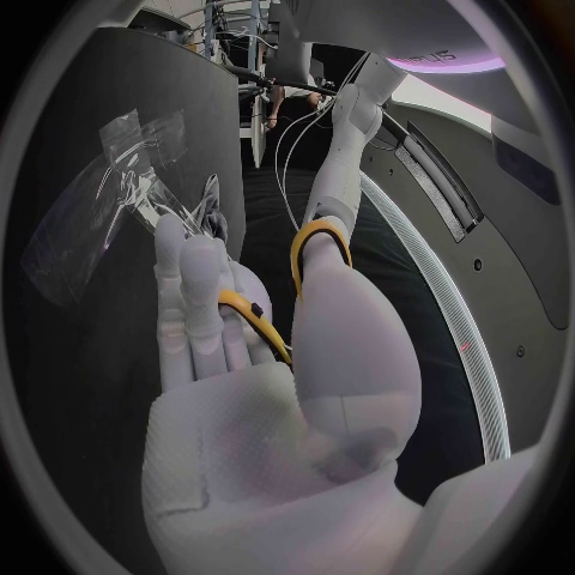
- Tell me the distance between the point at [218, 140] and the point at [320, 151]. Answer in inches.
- 106.9 in
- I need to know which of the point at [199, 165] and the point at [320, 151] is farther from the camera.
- The point at [320, 151]
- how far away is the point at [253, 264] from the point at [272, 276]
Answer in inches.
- 6.6 in
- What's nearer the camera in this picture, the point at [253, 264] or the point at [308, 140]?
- The point at [253, 264]
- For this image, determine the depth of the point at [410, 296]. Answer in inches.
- 44.3 in
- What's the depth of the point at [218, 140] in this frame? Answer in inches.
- 14.2 in
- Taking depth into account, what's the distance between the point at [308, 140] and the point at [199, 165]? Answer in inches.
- 108.1 in
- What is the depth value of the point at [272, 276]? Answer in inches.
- 43.8 in
